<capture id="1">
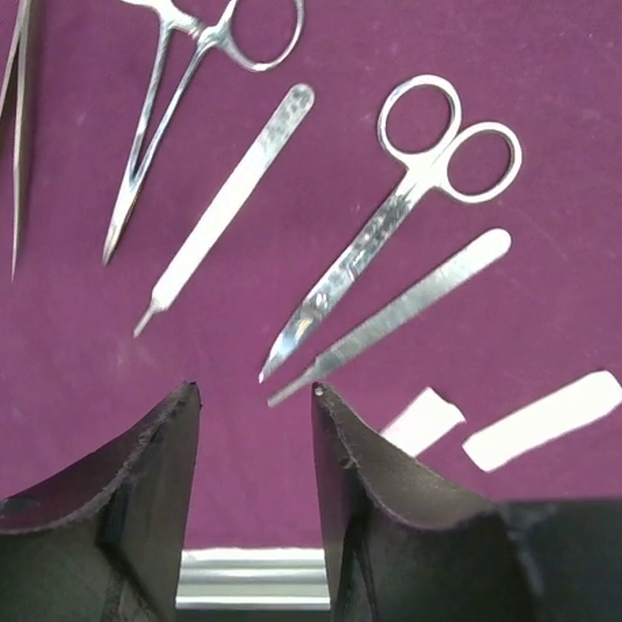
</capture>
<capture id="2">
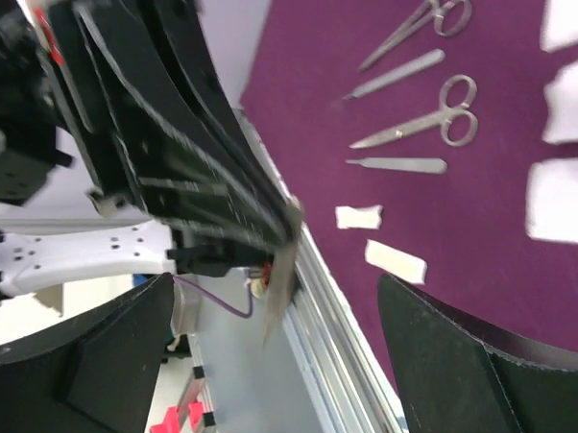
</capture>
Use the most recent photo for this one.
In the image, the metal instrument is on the right.
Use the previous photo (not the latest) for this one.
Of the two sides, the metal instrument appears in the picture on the right.
